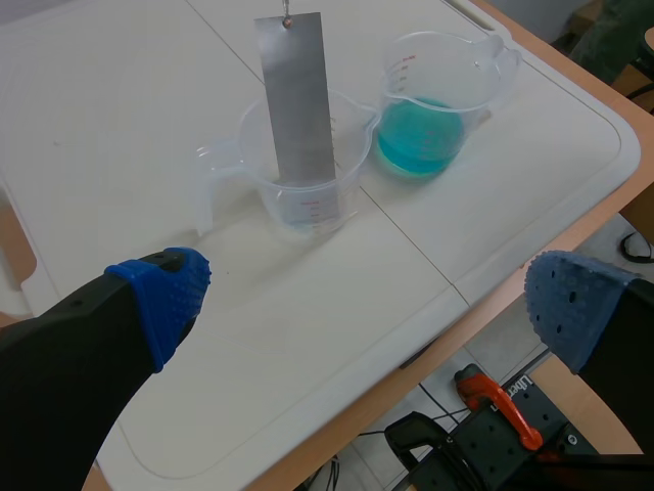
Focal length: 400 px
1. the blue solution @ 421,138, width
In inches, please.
approximately 2.8 inches
